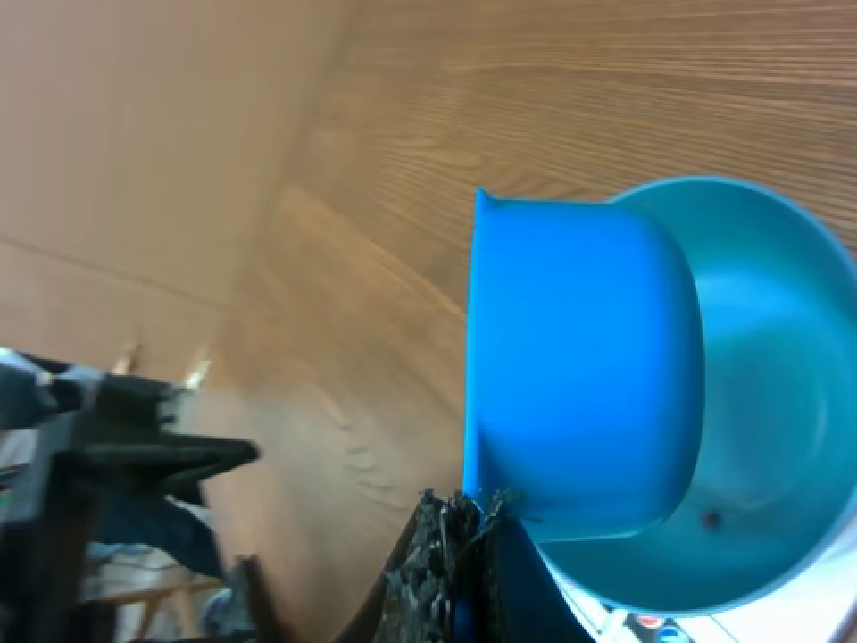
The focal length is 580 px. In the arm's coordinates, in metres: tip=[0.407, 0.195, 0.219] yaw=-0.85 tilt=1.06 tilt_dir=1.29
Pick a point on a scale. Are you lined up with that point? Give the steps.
Scale: pixel (804, 615)
Going straight down, the gripper lands at: (795, 549)
Offset right in the picture: about -0.016 m
Offset up in the picture: about -0.023 m
Picture right, in the arm's axes = (cos(yaw), sin(yaw)) = (cos(-0.85), sin(-0.85)) = (0.660, -0.751)
Picture up, in the arm's axes = (-sin(yaw), cos(yaw)) = (0.751, 0.660)
Move = offset right * picture right + offset up * picture up = -0.016 * (0.660, -0.751) + (-0.023) * (0.751, 0.660) = (-0.028, -0.003) m
New position = tip + move = (0.407, 0.195) + (-0.028, -0.003) = (0.379, 0.192) m
Length of the move = sqrt((-0.028)^2 + (-0.003)^2) = 0.028 m
Lined up (within 0.02 m)? 0.028 >= 0.02, so no
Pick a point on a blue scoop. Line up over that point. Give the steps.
Blue scoop: pixel (602, 404)
Going straight down, the gripper lands at: (795, 549)
Offset right in the picture: about 0.013 m (as if seen from straight overhead; perspective puts the point's pixel left of the landing spot)
Offset up in the picture: about 0.023 m
Picture right, in the arm's axes = (cos(yaw), sin(yaw)) = (cos(-0.85), sin(-0.85)) = (0.660, -0.751)
Picture up, in the arm's axes = (-sin(yaw), cos(yaw)) = (0.751, 0.660)
Move = offset right * picture right + offset up * picture up = 0.013 * (0.660, -0.751) + 0.023 * (0.751, 0.660) = (0.026, 0.005) m
New position = tip + move = (0.407, 0.195) + (0.026, 0.005) = (0.433, 0.200) m
Length of the move = sqrt(0.026^2 + 0.005^2) = 0.026 m
Already lined up (within 0.02 m)? 0.026 >= 0.02, so no
